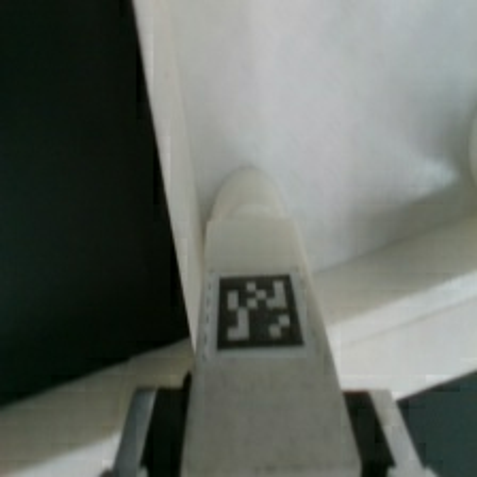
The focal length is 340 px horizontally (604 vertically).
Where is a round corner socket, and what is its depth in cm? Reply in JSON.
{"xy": [250, 192], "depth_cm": 11.0}
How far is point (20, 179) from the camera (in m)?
0.138
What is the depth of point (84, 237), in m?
0.146
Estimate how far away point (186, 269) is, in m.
0.122
